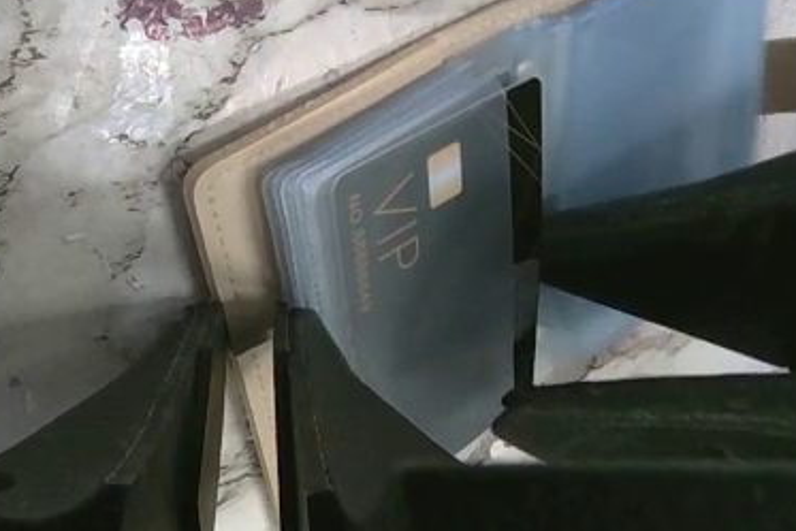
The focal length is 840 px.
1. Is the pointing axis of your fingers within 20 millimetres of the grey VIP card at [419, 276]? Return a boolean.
False
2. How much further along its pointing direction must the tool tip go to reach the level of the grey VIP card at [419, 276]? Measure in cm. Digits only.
1.5
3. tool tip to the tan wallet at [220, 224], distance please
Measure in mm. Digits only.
21
